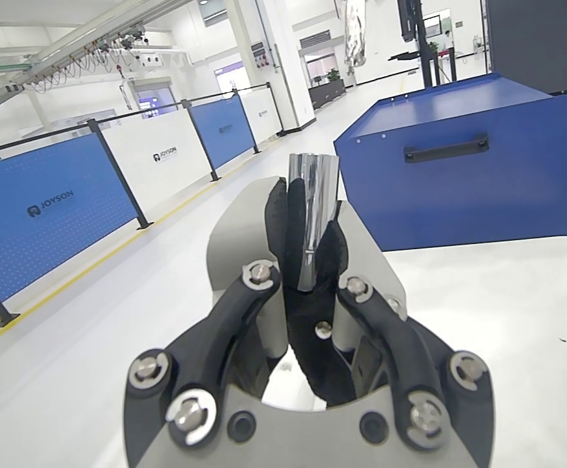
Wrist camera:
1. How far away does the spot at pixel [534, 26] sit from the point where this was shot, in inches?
106.3 inches
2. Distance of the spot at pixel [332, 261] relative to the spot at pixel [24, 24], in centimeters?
731.1 centimeters
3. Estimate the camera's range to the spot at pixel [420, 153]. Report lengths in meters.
0.518 meters
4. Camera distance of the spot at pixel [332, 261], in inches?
4.3 inches
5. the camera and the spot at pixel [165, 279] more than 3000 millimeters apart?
nope
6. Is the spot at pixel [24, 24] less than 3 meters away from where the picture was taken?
nope
